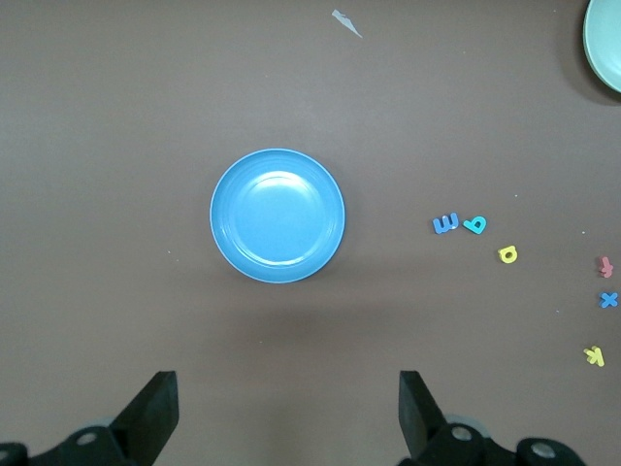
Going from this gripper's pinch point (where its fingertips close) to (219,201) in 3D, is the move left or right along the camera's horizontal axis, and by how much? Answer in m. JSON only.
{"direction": "left", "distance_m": 0.127}

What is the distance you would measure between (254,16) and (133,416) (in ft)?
1.842

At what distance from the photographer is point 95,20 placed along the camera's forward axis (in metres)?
0.538

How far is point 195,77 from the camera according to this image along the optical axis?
1.795 feet

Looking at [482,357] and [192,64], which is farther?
[482,357]

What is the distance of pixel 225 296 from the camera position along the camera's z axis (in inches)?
23.30

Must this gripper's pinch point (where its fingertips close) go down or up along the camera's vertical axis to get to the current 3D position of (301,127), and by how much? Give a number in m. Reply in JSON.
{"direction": "up", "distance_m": 0.224}

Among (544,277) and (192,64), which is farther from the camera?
(544,277)

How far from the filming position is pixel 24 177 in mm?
570

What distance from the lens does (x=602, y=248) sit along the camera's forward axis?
1.886 ft

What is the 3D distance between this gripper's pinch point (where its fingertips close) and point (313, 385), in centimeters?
48.0

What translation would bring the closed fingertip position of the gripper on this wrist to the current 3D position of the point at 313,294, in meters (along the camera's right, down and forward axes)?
(0.011, 0.027, 0.426)

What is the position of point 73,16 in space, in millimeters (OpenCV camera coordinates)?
(-346, -317, 538)

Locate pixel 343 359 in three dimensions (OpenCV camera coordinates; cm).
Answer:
(4.9, 19.6, 60.3)

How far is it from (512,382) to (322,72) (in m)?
0.571

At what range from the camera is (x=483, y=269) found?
0.582 metres

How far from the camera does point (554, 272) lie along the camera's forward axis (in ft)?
1.906

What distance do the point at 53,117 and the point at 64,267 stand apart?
22.8 centimetres

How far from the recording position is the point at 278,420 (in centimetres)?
61.9

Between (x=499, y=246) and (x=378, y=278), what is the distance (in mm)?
191

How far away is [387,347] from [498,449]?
51.2cm

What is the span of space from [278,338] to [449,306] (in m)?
0.275

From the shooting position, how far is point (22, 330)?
603 mm

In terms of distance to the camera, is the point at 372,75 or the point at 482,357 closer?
the point at 372,75

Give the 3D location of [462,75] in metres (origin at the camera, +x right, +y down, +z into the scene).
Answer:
(0.216, -0.236, 0.543)
